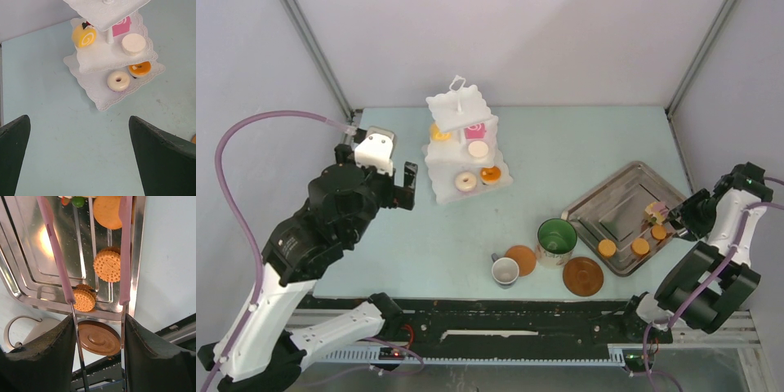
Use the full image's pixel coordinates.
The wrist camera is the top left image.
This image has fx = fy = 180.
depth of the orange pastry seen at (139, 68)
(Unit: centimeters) 53.0cm.
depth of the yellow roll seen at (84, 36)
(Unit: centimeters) 43.6cm.
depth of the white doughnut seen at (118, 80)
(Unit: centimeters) 54.1cm.
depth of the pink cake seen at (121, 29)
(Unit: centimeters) 46.0cm.
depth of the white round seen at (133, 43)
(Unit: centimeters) 42.7cm.
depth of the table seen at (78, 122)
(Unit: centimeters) 53.9cm.
